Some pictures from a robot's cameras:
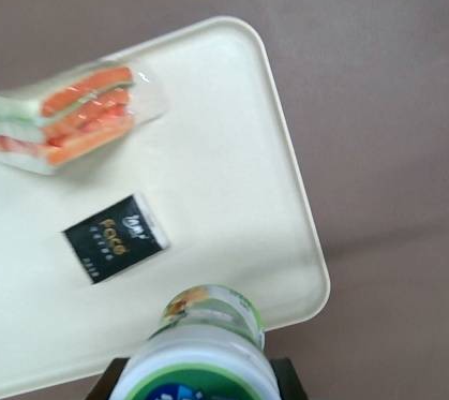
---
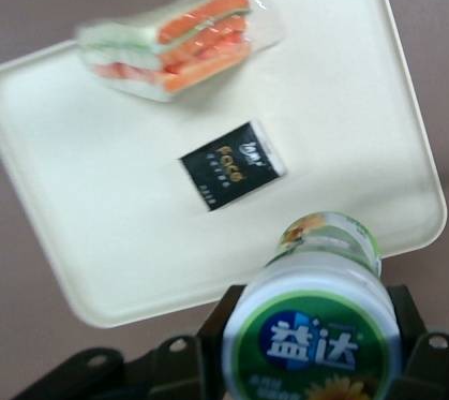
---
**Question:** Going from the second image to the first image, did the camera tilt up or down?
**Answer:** Up.

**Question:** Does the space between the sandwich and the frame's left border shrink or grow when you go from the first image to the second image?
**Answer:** Grow.

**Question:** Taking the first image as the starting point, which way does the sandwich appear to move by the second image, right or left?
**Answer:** Right.

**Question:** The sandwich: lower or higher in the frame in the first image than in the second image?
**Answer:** Lower.

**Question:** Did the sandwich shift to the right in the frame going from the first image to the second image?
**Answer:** Yes.

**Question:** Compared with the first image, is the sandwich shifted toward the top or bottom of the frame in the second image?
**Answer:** Top.

